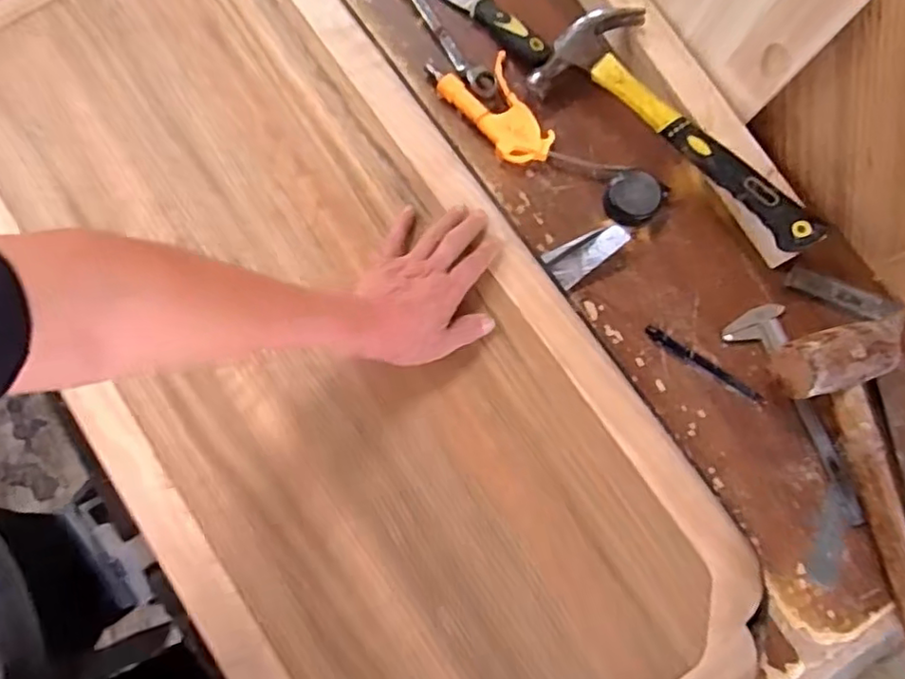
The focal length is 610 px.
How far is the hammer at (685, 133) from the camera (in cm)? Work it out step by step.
Edges: (546, 60), (824, 235)
Real size parallel to the image plane ≈ 34.7 cm
Apparent size = √((824 - 546)² + (235 - 60)²) = 328 px
Distance from the camera = focal length × real size / apparent size = 610 × 34.7 / 328 = 64.5 cm
